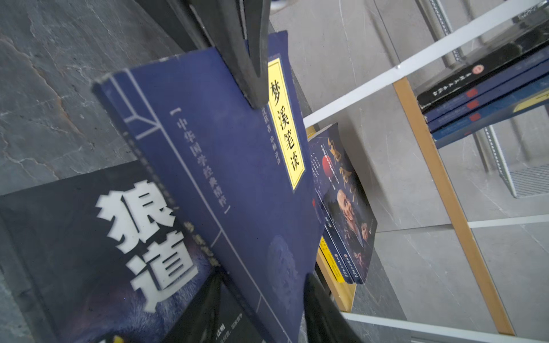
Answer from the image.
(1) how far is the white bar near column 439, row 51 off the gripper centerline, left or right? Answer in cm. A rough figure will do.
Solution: To line the gripper up with the white bar near column 439, row 51, it needs to move 14 centimeters right.
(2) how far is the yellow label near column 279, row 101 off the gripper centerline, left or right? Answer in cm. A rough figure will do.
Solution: To line the gripper up with the yellow label near column 279, row 101, it needs to move 1 centimeter right.
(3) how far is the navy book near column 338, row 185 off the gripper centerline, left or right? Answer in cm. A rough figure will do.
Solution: To line the gripper up with the navy book near column 338, row 185, it needs to move 12 centimeters right.
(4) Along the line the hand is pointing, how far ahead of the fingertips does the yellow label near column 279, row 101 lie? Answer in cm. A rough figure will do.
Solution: The forward distance from the fingertips along the gripper's axis to the yellow label near column 279, row 101 is 9 centimeters.
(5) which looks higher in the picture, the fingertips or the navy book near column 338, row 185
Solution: The navy book near column 338, row 185 is higher in the picture.
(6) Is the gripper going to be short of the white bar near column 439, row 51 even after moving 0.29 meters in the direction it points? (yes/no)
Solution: No.
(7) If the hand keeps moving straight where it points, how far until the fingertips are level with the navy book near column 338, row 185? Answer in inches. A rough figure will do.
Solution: Ignoring sideways offset, the navy book near column 338, row 185 is ahead of the fingertips along the gripper's axis by 8 inches.
